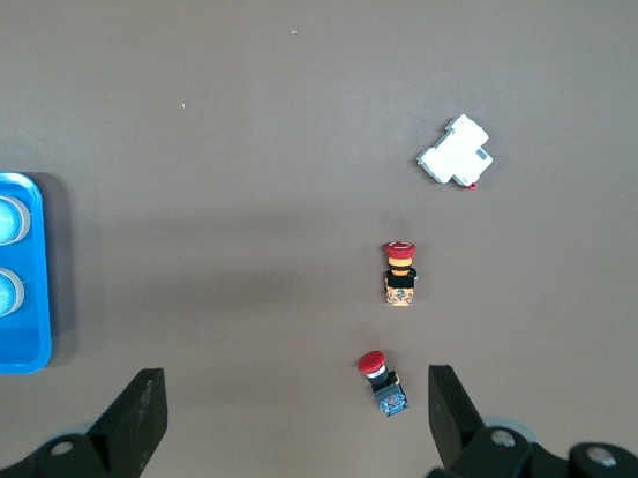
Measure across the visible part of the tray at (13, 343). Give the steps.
Real span ~ 26.4 cm
Opposite edges: (3, 172), (3, 373)
Span in pixels = 373 - 172 = 201 px
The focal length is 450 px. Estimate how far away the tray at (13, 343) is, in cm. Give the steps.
Depth = focal length * real span / span in pixels = 450 * 26.4 / 201 = 59.1 cm
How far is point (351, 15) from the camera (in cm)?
55.0
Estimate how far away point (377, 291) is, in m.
0.590
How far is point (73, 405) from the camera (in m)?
0.616
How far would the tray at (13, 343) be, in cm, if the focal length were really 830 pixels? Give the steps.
Depth = focal length * real span / span in pixels = 830 * 26.4 / 201 = 109.0 cm
